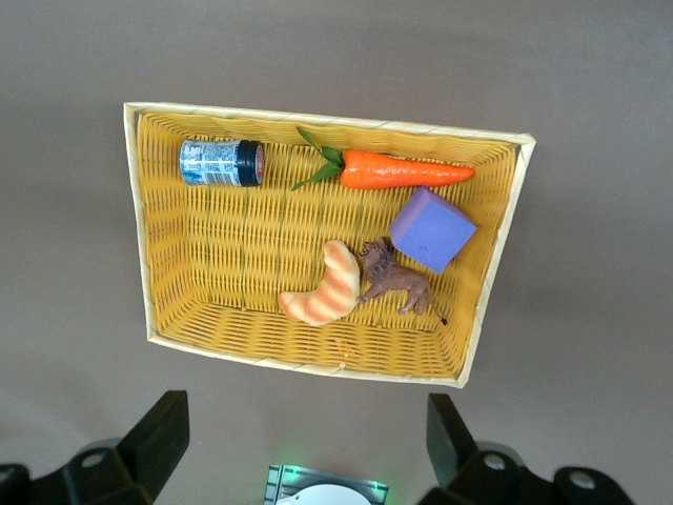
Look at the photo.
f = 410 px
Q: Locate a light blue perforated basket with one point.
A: This image doesn't seem to have a light blue perforated basket in it.
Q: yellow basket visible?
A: yes
